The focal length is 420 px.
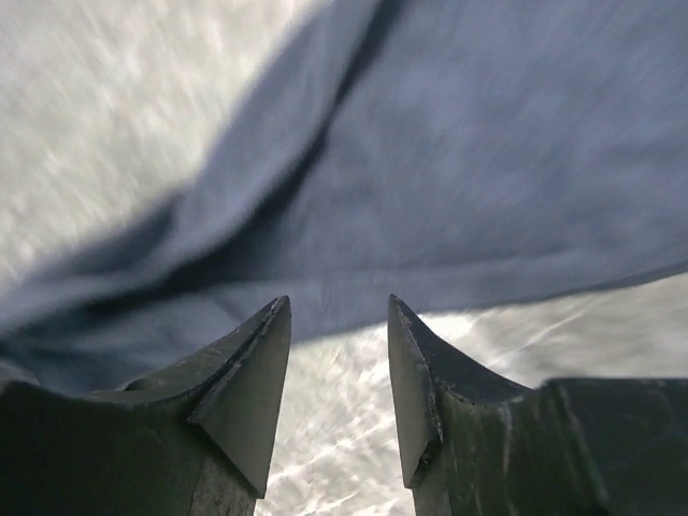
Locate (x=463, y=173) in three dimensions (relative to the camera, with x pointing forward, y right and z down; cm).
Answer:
(23.0, 6.1, -4.5)

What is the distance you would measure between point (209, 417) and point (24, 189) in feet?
1.493

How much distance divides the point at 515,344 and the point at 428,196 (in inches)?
3.64

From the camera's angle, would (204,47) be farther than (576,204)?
Yes

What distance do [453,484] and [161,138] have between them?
0.333 meters

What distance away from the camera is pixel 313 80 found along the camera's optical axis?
0.877ft

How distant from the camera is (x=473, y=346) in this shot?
0.230m

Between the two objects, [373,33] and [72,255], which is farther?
[72,255]

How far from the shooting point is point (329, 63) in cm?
26.3

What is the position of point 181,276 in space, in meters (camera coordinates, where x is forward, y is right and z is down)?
(0.307, -0.125, 0.015)

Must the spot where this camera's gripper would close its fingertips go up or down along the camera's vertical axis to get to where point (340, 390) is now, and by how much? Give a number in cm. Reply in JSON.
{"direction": "down", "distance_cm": 6.6}

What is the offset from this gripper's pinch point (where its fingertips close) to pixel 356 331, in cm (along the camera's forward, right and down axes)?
(11.0, 0.8, 2.8)

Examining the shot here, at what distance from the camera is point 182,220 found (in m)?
0.314

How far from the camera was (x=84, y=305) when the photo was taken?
322 mm

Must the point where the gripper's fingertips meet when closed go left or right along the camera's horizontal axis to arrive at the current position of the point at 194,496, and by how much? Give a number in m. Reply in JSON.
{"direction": "left", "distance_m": 0.021}

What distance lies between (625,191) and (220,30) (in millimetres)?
277

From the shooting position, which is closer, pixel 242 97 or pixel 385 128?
pixel 385 128

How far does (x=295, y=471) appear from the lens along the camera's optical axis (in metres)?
0.280

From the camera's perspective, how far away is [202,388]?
0.073 m

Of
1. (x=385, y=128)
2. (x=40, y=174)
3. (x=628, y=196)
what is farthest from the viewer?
(x=40, y=174)

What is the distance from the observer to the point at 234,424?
0.271 feet

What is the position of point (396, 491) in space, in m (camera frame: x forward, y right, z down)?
(0.251, 0.026, 0.141)

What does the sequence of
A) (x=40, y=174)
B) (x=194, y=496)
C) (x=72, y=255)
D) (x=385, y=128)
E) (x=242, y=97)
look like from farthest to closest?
(x=40, y=174) > (x=72, y=255) > (x=242, y=97) > (x=385, y=128) > (x=194, y=496)

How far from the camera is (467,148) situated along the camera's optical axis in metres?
0.229

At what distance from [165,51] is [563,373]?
13.72 inches

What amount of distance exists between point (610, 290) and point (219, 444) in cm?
19.6

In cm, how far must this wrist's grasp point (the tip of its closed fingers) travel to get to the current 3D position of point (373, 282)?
10.6
